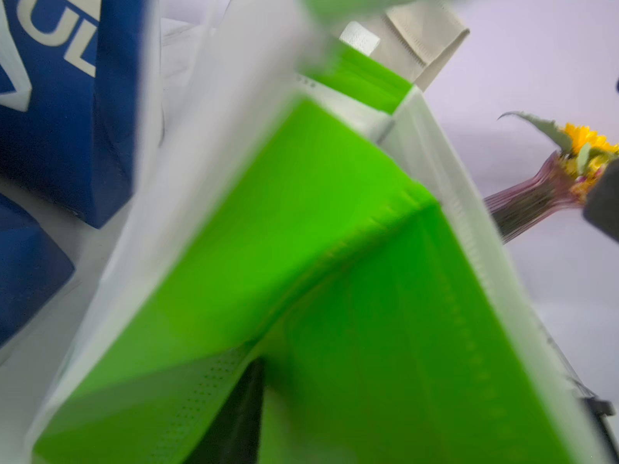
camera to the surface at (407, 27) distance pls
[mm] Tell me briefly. The distance from the camera to the surface at (407, 27) is 186 mm.
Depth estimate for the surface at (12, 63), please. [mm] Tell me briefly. Seen from the camera, the surface at (12, 63) lies at a depth of 145 mm.
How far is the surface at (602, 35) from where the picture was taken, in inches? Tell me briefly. The surface at (602, 35) sits 16.5 in from the camera.
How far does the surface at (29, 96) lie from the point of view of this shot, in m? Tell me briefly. In camera coordinates, the surface at (29, 96) has a depth of 0.162 m.
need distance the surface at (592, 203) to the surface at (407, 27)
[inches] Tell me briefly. distance from the surface at (592, 203) to the surface at (407, 27) is roughly 7.1 in
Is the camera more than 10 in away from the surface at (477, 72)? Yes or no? Yes
